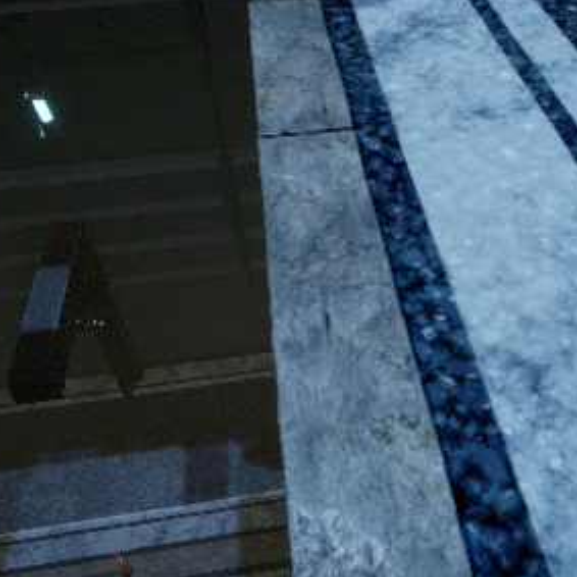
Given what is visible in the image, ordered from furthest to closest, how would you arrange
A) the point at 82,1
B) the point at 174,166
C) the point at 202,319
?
the point at 202,319
the point at 174,166
the point at 82,1

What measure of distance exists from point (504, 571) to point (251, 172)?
37.9 feet

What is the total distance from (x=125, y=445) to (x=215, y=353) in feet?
9.49

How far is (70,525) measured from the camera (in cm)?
1418

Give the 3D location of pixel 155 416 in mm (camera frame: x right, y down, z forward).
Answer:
(-2897, 2815, 15616)

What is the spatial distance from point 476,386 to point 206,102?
10.8 meters

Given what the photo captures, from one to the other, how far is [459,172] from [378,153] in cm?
24

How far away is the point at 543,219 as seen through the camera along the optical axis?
155 centimetres

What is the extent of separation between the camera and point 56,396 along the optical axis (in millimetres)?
10756

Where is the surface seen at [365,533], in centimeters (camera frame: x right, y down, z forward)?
(13, 39, 109)

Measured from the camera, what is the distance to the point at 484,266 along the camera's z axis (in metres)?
1.50

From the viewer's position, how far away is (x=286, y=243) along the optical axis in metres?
1.55

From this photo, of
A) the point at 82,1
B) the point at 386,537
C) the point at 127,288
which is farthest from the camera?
the point at 127,288

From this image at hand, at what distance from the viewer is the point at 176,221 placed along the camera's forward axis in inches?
513

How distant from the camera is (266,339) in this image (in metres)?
16.3

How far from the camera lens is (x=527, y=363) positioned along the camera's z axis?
1.31 metres

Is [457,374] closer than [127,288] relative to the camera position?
Yes

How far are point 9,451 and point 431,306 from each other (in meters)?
15.7

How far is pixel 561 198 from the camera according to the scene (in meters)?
1.60

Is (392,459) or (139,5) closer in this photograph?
(392,459)

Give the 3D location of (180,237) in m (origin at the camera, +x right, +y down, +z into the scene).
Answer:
(-2.13, -1.11, 13.58)

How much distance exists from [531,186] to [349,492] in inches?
37.5

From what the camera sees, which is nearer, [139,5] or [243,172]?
[139,5]
